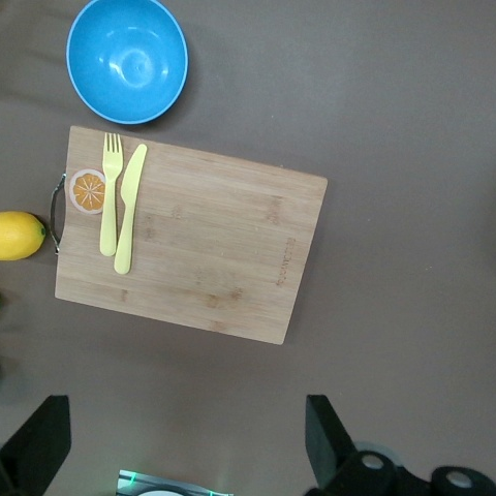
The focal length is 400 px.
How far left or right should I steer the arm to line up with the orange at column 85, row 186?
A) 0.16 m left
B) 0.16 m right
A) 0.16 m left
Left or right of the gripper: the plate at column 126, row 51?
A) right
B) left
B) left
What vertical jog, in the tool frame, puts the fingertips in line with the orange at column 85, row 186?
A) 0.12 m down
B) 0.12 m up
B) 0.12 m up
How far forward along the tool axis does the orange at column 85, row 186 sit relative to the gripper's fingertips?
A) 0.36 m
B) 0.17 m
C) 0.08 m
A) 0.36 m
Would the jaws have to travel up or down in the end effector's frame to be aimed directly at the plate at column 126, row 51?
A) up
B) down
A) up
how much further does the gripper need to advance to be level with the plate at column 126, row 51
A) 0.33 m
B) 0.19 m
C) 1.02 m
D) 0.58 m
A) 0.33 m
